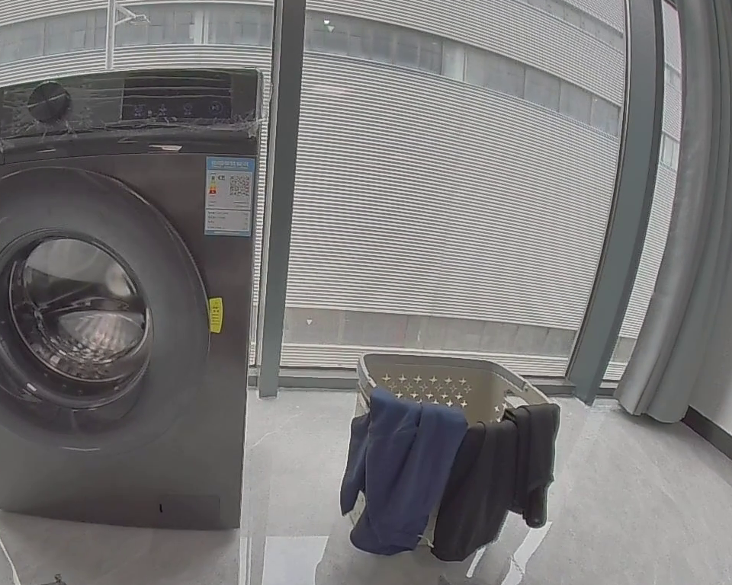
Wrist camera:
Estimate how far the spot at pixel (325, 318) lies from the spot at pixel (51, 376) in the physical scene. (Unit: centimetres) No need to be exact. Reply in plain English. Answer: Measured point to point, the spot at pixel (51, 376) and the spot at pixel (325, 318) are 102 centimeters apart.
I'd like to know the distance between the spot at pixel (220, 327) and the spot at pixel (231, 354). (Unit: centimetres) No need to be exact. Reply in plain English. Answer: The spot at pixel (231, 354) lies at a distance from the spot at pixel (220, 327) of about 5 centimeters.
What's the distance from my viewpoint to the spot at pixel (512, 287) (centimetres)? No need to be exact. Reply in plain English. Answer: In this image, the depth of the spot at pixel (512, 287) is roughly 170 centimeters.
